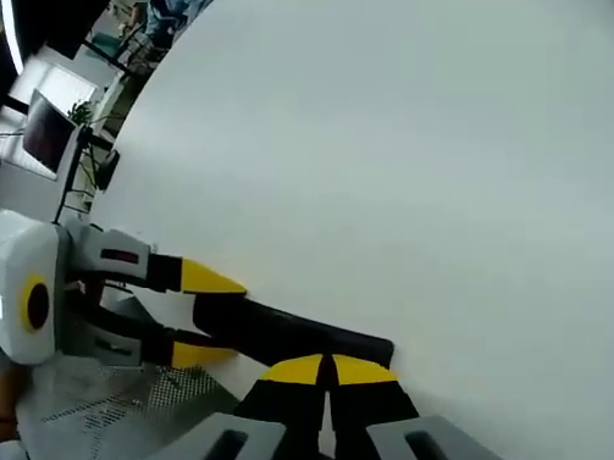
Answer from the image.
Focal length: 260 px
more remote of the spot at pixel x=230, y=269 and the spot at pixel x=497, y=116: the spot at pixel x=230, y=269
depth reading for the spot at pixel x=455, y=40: 145mm
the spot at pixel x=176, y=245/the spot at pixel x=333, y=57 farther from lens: the spot at pixel x=176, y=245
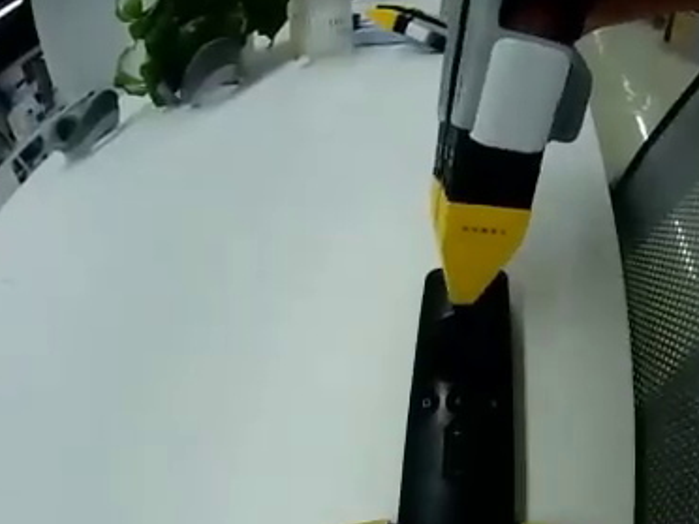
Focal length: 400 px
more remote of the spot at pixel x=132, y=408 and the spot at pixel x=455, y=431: the spot at pixel x=132, y=408
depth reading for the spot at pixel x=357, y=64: 481mm
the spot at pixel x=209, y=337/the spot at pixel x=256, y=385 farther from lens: the spot at pixel x=209, y=337
